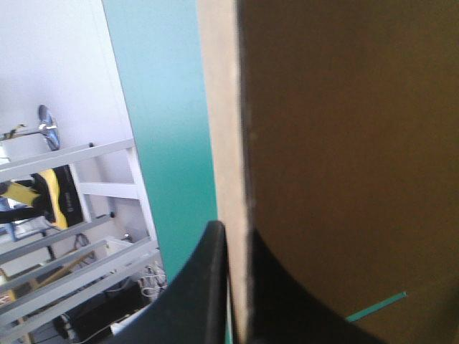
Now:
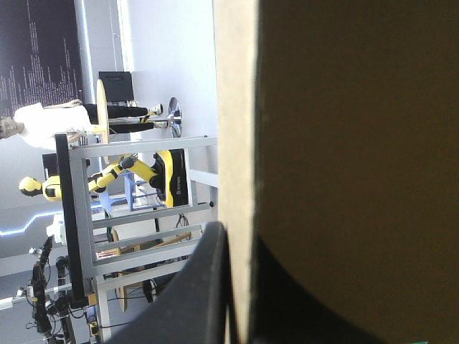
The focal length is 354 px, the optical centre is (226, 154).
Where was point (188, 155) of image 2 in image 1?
[75, 169]
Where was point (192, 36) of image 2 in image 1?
[55, 36]
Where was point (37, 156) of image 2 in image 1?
out of view
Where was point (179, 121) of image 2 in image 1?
[54, 130]
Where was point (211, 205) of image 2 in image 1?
[113, 216]
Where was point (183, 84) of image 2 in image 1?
[53, 91]
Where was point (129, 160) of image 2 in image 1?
[2, 186]
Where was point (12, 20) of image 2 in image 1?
out of view
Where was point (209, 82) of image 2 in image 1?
[85, 85]
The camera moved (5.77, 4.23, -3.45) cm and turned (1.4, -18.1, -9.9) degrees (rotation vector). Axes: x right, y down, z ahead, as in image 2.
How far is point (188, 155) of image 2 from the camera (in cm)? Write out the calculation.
Same point in image 1: (75, 169)
Lens distortion: small
Corrected for the turn = (75, 169) rotated by (-1.4, 18.1, 9.9) degrees = (193, 161)
Disparity in y = 161 - 155 = 6 px, too small to triangulate
Depth by eye ≈ 288.6 cm
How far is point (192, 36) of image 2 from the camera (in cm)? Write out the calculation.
Same point in image 1: (55, 36)
Lens distortion: small
Corrected for the turn = (55, 36) rotated by (-1.4, 18.1, 9.9) degrees = (198, 39)
Disparity in x = 198 - 192 = 6 px, too small to triangulate
Depth by eye ≈ 285.0 cm
